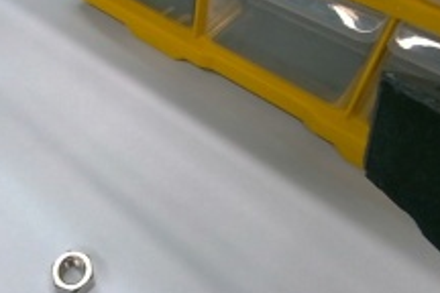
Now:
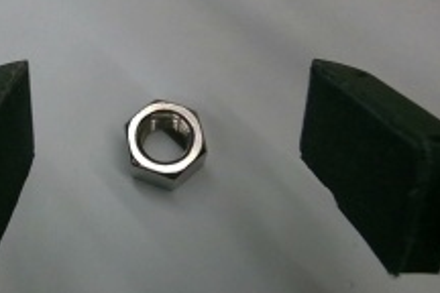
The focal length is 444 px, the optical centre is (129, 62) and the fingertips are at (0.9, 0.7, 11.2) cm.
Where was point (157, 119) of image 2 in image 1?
[67, 260]
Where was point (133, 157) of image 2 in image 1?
[54, 282]
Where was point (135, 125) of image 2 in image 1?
[57, 265]
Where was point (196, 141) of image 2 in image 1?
[88, 271]
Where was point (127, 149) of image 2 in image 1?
[52, 278]
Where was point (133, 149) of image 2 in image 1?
[55, 277]
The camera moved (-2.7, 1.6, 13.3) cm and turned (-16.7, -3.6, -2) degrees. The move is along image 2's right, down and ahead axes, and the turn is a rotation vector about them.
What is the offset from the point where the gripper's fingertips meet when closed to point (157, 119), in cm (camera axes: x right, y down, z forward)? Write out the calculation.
Same point in image 1: (67, 260)
Lens distortion: small
Without the rotation = (67, 260) rotated by (16.7, 3.6, 2) degrees = (95, 117)
Shift in x = 95 - 157 = -62 px
Pixels from centre = 95 - 129 = -34 px
Depth = (focal length * move right - pixels from centre * move ahead) / shift = (444 * (-2.7) - (-34) * 13.3) / (-62) = (-1198.8 - (-452.2)) / (-62) = -746.6 / (-62) = 12.0 cm
Right of the camera = (x - centre x) * depth / focal length = (157 - 129) * 12.0 / 444 = 0.8 cm
Down from the camera = (y - centre y) * depth / focal length = (119 - 62) * 12.0 / 444 = 1.5 cm
Offset = (right, down, depth) - fingertips = (0.8, 1.5, 12.0) - (0.9, 0.7, 11.2) = (-0.1, 0.8, 0.8) cm
Would closing now pinch that exact spot? maybe
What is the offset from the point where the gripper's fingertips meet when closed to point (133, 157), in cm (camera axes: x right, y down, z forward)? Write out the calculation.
Same point in image 1: (54, 282)
Lens distortion: small
Without the rotation = (54, 282) rotated by (16.7, 3.6, 2) degrees = (83, 134)
Shift in x = 83 - 133 = -50 px
Pixels from centre = 83 - 129 = -46 px
Depth = (focal length * move right - pixels from centre * move ahead) / shift = (444 * (-2.7) - (-46) * 13.3) / (-50) = (-1198.8 - (-611.8)) / (-50) = -587 / (-50) = 11.7 cm
Right of the camera = (x - centre x) * depth / focal length = (133 - 129) * 11.7 / 444 = 0.1 cm
Down from the camera = (y - centre y) * depth / focal length = (157 - 62) * 11.7 / 444 = 2.5 cm
Offset = (right, down, depth) - fingertips = (0.1, 2.5, 11.7) - (0.9, 0.7, 11.2) = (-0.8, 1.8, 0.5) cm
Would closing now pinch that exact spot? no
